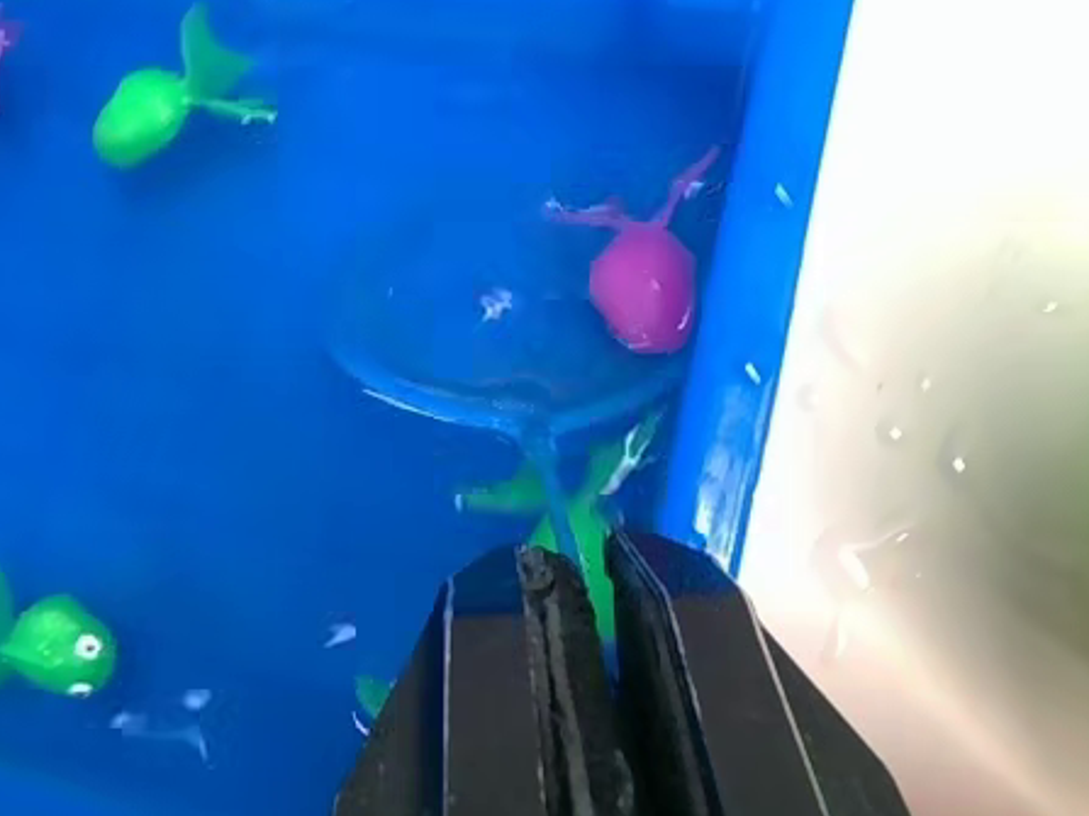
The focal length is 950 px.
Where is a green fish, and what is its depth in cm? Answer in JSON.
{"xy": [152, 103], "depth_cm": 19.3}
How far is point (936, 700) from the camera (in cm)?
17.5
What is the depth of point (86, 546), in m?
0.175
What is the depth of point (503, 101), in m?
0.192
